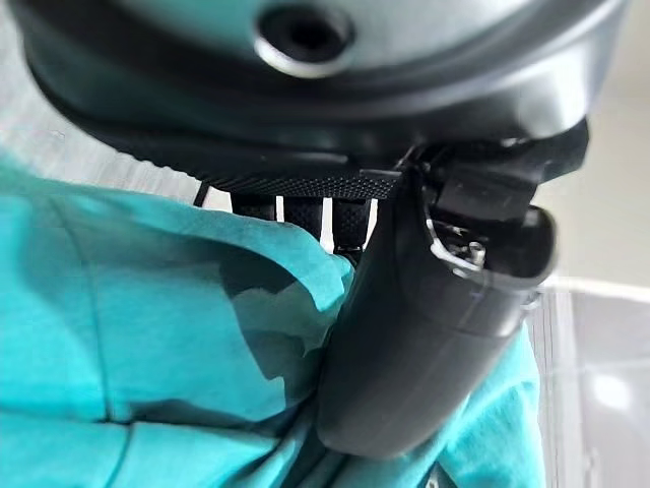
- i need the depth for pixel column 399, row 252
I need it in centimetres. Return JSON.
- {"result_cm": 6.6}
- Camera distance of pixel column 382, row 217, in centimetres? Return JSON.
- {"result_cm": 7.6}
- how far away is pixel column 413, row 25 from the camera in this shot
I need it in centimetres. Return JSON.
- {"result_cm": 4.1}
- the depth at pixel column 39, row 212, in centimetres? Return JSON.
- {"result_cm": 8.9}
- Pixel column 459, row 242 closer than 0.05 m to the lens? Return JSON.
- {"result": false}
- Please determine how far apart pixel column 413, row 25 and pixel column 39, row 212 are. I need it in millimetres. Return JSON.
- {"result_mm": 109}
